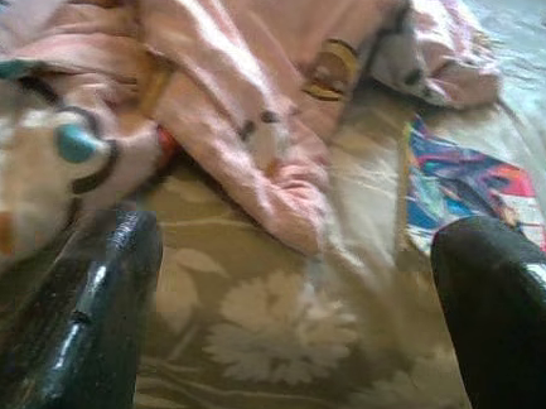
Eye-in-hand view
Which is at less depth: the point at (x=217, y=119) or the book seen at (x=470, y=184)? The point at (x=217, y=119).
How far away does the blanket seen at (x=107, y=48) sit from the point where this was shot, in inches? Approximately 16.1 in.
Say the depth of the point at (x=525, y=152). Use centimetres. Approximately 62.3 cm.
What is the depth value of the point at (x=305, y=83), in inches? Approximately 20.0 in.
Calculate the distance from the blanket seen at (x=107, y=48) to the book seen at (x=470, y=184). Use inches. Approximately 14.2 in.
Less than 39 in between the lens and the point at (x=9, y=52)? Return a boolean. True
